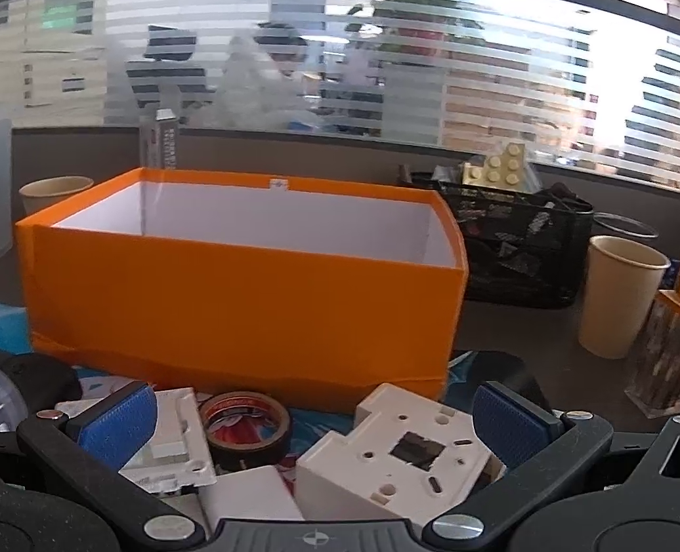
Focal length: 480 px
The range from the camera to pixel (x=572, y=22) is 46 centimetres.
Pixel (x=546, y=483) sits 7 centimetres from the camera.
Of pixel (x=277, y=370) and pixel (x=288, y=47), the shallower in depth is pixel (x=277, y=370).
